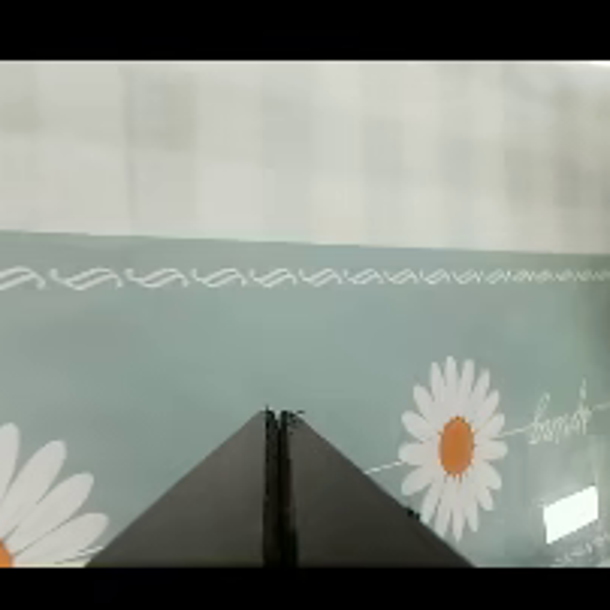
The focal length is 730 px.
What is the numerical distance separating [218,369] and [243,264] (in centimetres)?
5.3

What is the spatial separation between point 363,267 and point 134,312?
149mm

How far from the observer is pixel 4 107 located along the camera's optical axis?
0.279 meters

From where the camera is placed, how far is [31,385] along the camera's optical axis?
28.0cm

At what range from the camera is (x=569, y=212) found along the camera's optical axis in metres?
0.578

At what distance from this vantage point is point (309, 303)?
38.3 centimetres

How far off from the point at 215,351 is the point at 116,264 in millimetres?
64

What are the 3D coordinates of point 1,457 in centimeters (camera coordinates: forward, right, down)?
(27.0, -11.5, 5.8)

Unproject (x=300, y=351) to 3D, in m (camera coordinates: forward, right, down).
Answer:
(0.377, -0.002, 0.024)

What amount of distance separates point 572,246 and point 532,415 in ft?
0.473

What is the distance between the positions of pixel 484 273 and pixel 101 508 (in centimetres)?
30.4

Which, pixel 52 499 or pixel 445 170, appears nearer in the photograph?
pixel 52 499

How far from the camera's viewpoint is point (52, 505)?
283 mm

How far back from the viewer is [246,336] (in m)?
0.353

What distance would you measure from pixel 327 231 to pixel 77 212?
14.4 centimetres

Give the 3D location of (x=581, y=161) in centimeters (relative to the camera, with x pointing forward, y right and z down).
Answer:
(59.6, 22.4, -11.6)

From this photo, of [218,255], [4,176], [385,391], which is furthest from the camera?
[385,391]

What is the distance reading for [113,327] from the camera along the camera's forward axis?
0.305 meters

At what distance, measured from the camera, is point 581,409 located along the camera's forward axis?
0.577m

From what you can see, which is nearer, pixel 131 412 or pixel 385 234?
pixel 131 412

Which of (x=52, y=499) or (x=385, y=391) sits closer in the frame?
(x=52, y=499)

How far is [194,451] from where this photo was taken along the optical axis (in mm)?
330

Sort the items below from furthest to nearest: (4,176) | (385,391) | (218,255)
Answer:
(385,391), (218,255), (4,176)
